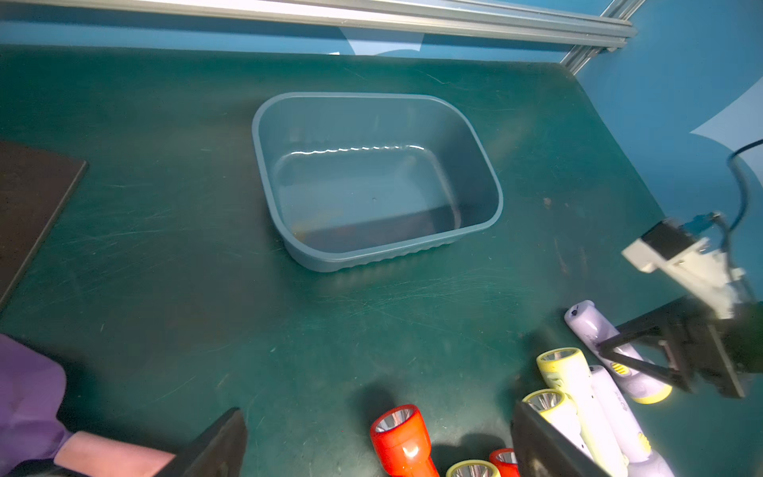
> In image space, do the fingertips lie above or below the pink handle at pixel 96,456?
Above.
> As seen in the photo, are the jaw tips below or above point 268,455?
Above.
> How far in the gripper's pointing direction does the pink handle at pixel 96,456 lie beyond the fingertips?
About 1.2 inches.
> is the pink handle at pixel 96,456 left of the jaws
Yes.
